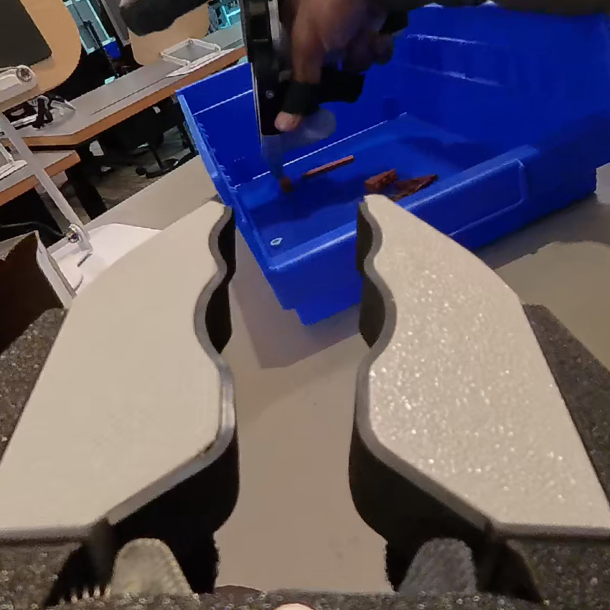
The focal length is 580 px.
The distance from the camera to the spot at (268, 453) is 25.8 cm.
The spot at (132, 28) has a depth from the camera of 37.3 cm.
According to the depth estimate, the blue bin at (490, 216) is 29.9 cm from the camera.
